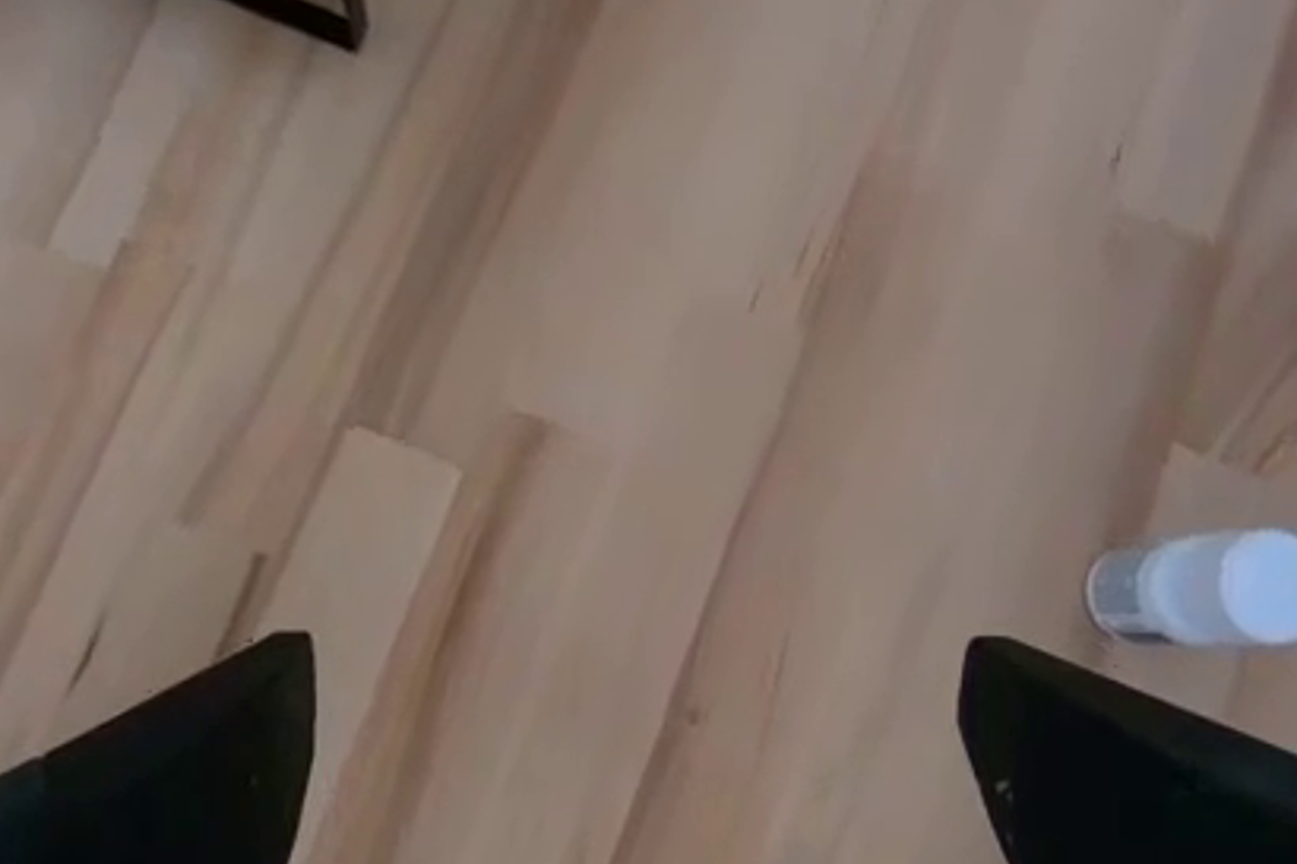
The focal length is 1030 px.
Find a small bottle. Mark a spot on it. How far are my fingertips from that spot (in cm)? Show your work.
Where the fingertips would meet: at (658, 693), depth ≈ 11.0 cm
Small bottle: at (1228, 587), depth ≈ 29.5 cm
Ahead = object depth - fingertip depth = 29.5 - 11.0 = 18.5 cm
Right of the fingertips ≈ 18.3 cm
Down from the fingertips ≈ 0.2 cm
Total distance = √(ahead² + right² + down²) = √(18.5² + 18.3² + 0.2²) = 26.0 cm
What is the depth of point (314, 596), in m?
0.34
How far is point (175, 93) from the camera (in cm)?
35.6
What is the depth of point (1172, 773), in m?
0.08
